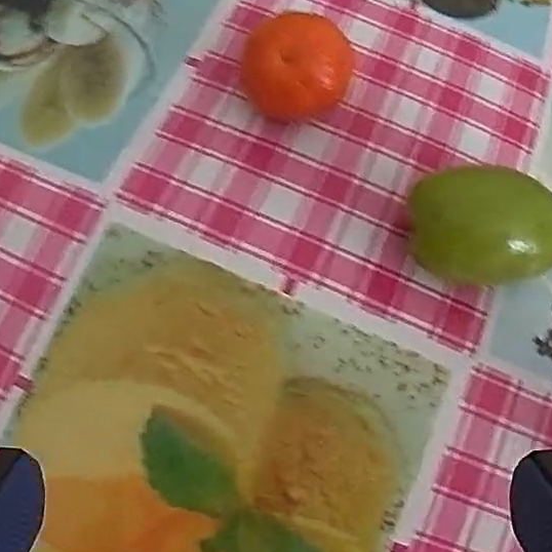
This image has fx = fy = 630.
### Copying the photo's arrangement of the green fruit seen at 483,225 and the tangerine seen at 296,58 onto a shelf, which side would the tangerine seen at 296,58 occupy, left or right?
Options: right | left
left

### If the tangerine seen at 296,58 were spun around to face directly away from the green fruit seen at 483,225, which side of the picture would it be facing, left or right?
Options: right | left
left

